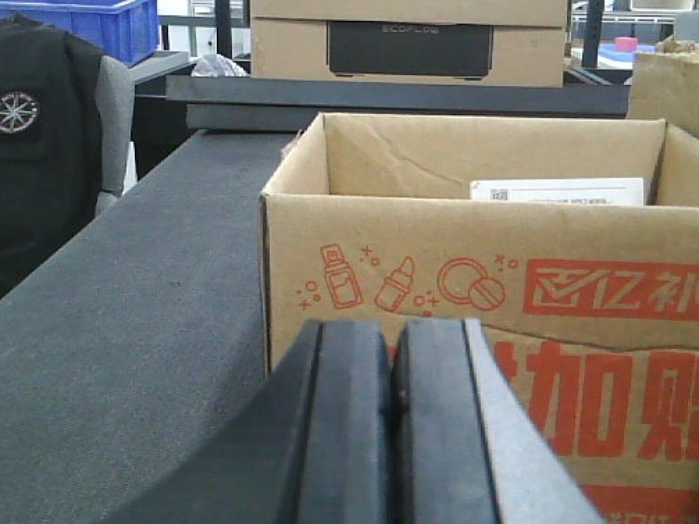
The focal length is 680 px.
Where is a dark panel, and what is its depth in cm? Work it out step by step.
Location: (409, 52)
Opposite edges: (328, 47), (490, 51)
Size in pixels = √((490 - 328)² + (51 - 47)²) = 162 px
Actual size ≈ 25.0 cm
Depth = focal length × actual size / size in pixels = 680 × 25.0 / 162 = 104.9 cm
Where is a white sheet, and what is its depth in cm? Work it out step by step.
Location: (557, 189)
Opposite edges: (470, 192), (645, 192)
Size in pixels = 645 - 470 = 175 px
Actual size ≈ 10.3 cm
Depth = focal length × actual size / size in pixels = 680 × 10.3 / 175 = 40.0 cm
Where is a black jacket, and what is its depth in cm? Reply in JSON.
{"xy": [13, 145], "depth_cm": 106.6}
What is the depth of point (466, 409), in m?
0.080
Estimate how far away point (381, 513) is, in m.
0.064
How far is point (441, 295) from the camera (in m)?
0.265
